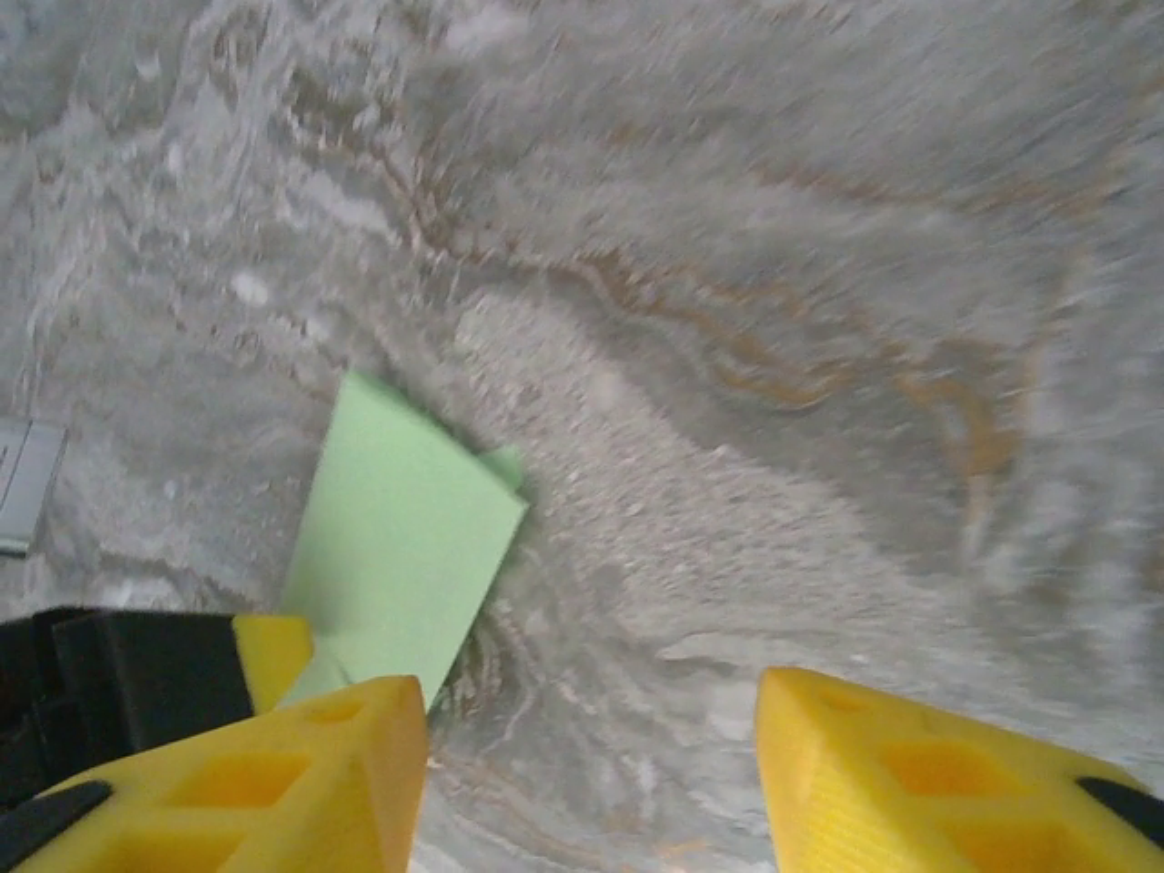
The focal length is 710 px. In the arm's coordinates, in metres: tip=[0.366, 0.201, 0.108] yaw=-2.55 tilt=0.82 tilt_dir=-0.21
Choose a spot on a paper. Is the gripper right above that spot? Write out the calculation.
Paper: at (410, 519)
Going straight down, the gripper lands at: (822, 621)
Error right in the picture ≈ -0.141 m
Error up in the picture ≈ 0.026 m
Picture right, in the arm's axes = (cos(yaw), sin(yaw)) = (cos(-2.55), sin(-2.55)) = (-0.830, -0.558)
Picture up, in the arm's axes = (-sin(yaw), cos(yaw)) = (0.558, -0.830)
Move = error right · picture right + error up · picture up = -0.141 · (-0.830, -0.558) + 0.026 · (0.558, -0.830) = (0.132, 0.057) m
New position = tip + move = (0.366, 0.201) + (0.132, 0.057) = (0.498, 0.258) m
Length of the move = √(0.132² + 0.057²) = 0.144 m
Lined up (within 0.02 m)? 0.144 ≥ 0.02, so no
